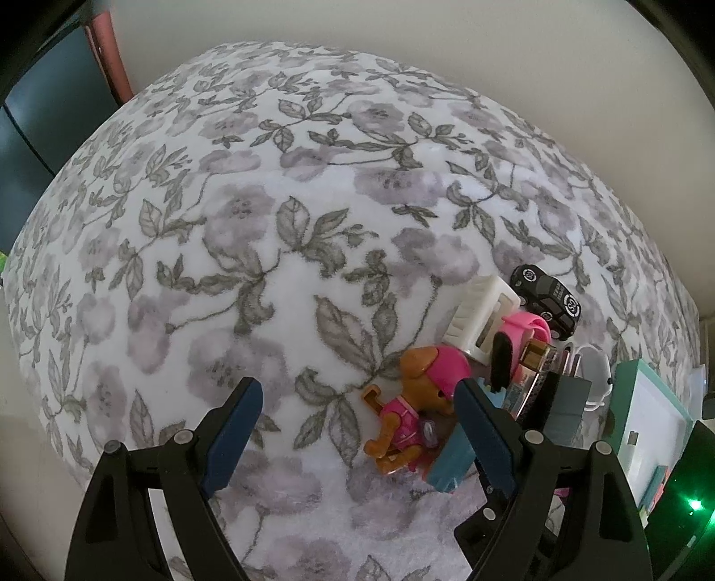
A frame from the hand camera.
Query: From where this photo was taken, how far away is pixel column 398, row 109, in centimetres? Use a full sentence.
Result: Measured from the camera, pixel column 398, row 109 is 25.7 centimetres away.
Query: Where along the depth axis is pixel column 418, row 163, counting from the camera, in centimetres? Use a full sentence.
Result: The distance from the camera to pixel column 418, row 163 is 22.8 centimetres.
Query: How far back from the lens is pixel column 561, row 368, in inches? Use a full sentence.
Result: Measured from the camera, pixel column 561, row 368 is 5.7 inches away.
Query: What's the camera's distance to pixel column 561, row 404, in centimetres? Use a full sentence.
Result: Pixel column 561, row 404 has a depth from the camera of 13.4 centimetres.
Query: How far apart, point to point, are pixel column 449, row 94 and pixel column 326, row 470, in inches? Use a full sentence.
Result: A straight line from pixel column 449, row 94 to pixel column 326, row 470 would be 17.6 inches long.
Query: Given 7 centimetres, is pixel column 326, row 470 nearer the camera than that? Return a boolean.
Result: False
